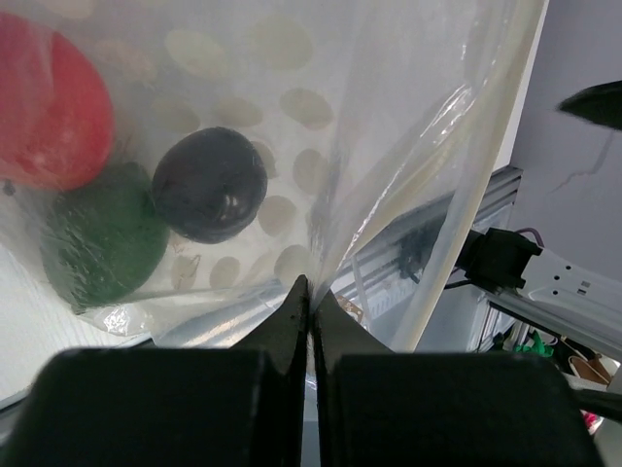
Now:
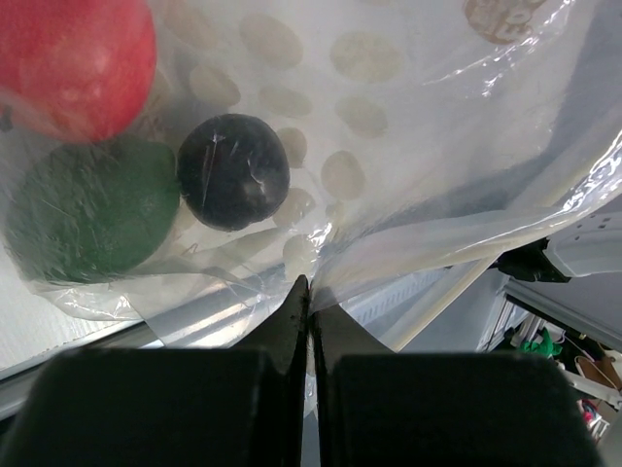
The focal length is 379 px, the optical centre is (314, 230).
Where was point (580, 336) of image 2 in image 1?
[562, 337]
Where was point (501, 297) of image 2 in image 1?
[484, 304]
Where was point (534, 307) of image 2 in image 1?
[519, 315]
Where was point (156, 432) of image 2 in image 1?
on the gripper
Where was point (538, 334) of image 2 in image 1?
[529, 337]
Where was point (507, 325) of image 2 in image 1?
[495, 331]
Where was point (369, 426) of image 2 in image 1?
on the gripper
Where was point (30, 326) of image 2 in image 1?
[15, 359]
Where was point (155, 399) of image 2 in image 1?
on the gripper
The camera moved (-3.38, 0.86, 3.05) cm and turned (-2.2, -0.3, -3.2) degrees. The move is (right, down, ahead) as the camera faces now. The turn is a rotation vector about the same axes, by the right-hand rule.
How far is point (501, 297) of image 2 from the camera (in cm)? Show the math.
Same point in image 1: (484, 304)
Lens distortion: small
Corrected for the turn = (484, 304) rotated by (2.2, 0.3, 3.2) degrees = (481, 299)
Disparity in x = 481 − 501 = -20 px
Pixels from centre = 481 − 314 = 167 px
Depth = (focal length × move right − pixels from centre × move ahead) / disparity = (379 × (-3.38) − 167 × 3.05) / (-20) = (-1281.02 − 509.35) / (-20) = -1790.37 / (-20) = 89.5 cm
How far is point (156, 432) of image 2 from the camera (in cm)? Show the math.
Same point in image 1: it moves with the camera, so can't triangulate
Estimated depth ≈ 2.9 cm
